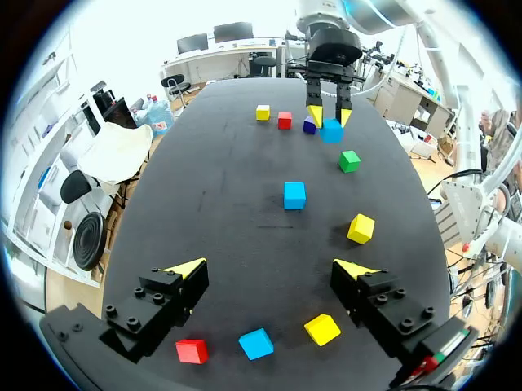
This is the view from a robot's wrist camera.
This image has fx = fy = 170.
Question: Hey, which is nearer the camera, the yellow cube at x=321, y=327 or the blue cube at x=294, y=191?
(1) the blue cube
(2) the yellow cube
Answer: 2

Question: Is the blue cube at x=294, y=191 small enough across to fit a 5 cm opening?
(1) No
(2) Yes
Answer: 2

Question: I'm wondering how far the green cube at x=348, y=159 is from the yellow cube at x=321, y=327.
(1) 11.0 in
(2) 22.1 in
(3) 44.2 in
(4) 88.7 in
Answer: 1

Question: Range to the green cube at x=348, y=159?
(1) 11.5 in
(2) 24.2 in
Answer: 1

